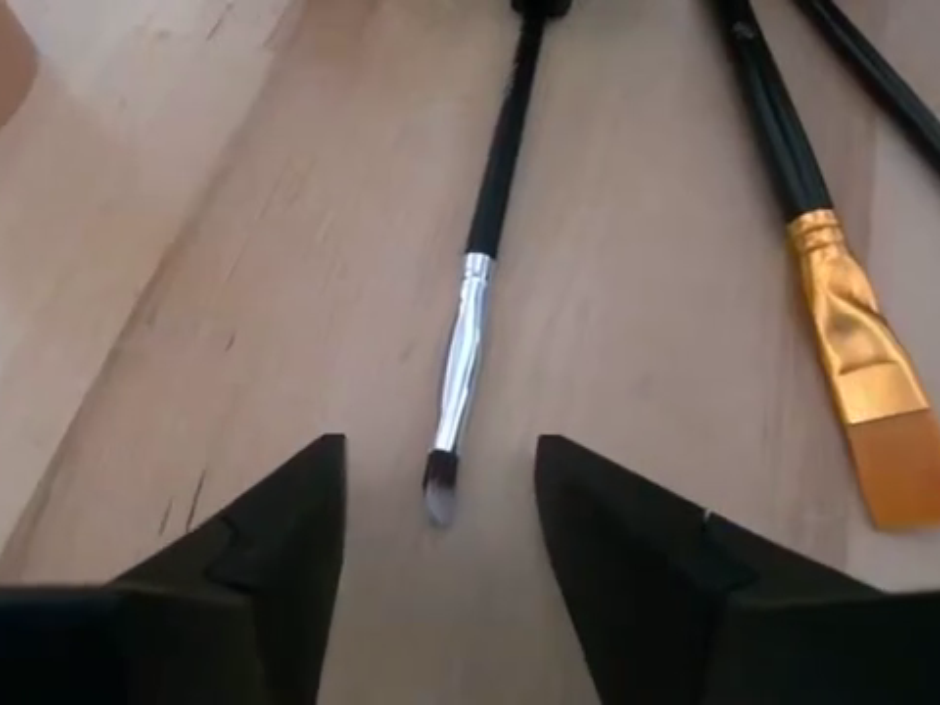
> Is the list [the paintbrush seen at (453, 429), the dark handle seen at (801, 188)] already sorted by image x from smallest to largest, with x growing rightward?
Yes.
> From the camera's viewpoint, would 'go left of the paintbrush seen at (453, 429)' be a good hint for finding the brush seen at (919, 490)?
No.
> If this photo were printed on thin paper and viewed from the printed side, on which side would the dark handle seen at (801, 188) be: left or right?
Right.
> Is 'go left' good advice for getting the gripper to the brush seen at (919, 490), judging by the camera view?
No.
